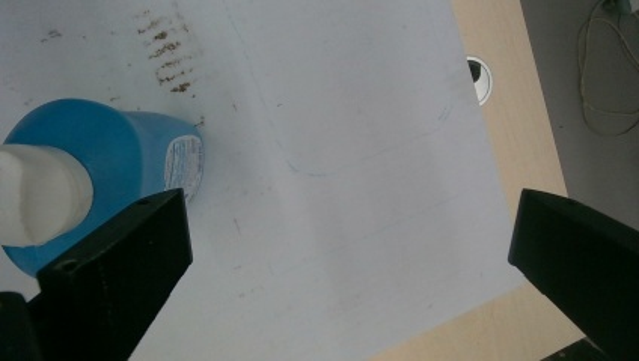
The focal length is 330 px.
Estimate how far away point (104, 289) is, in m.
0.061
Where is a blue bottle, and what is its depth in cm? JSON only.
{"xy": [136, 148], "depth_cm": 13.6}
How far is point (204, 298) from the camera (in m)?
0.302
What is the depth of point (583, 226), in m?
0.072
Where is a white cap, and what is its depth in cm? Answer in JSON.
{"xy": [45, 181], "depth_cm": 10.0}
